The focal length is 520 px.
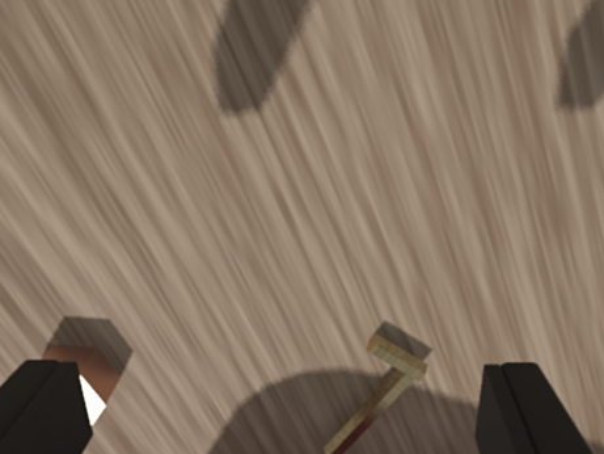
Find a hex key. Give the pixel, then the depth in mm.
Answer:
(381, 396), 140 mm

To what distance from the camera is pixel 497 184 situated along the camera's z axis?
117 mm

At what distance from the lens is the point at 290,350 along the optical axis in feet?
0.462

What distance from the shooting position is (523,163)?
0.376 ft

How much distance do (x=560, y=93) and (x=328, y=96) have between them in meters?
0.050

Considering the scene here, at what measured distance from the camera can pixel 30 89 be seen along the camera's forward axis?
115mm

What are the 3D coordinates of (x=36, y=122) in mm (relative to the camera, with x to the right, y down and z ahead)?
(-58, -23, 118)

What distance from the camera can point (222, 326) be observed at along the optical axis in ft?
0.455

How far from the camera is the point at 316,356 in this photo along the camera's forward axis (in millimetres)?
141

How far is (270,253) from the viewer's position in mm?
129

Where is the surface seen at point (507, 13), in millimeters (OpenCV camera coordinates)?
(42, -43, 102)

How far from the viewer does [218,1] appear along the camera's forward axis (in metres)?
0.105
